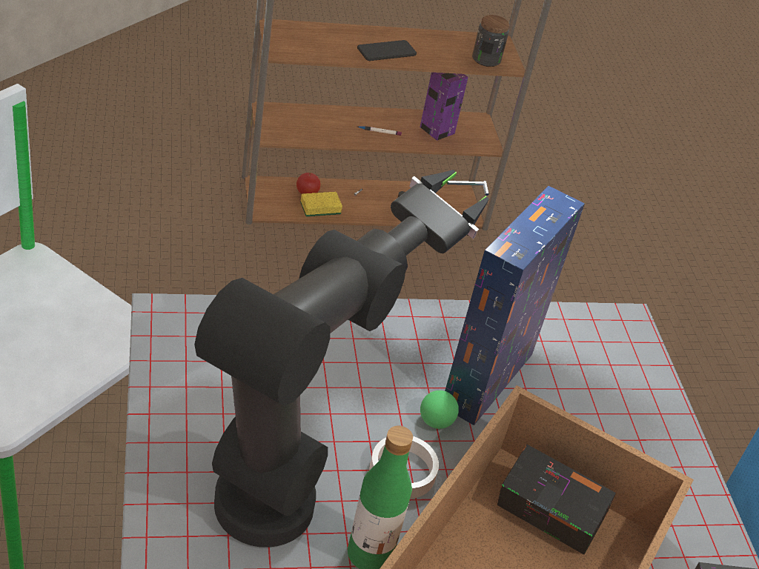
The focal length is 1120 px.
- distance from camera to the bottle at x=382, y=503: 1.32 metres
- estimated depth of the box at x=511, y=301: 1.46 metres
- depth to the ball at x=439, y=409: 1.57 metres
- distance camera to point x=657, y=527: 1.52 metres
